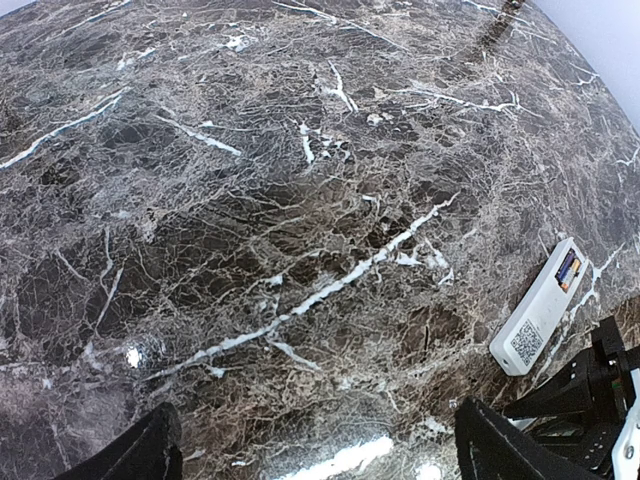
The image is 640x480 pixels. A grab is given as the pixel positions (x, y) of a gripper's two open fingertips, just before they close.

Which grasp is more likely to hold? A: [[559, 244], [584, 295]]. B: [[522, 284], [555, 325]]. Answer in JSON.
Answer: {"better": "B", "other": "off_balance"}

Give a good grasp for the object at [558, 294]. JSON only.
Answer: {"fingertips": [[513, 286], [573, 298]]}

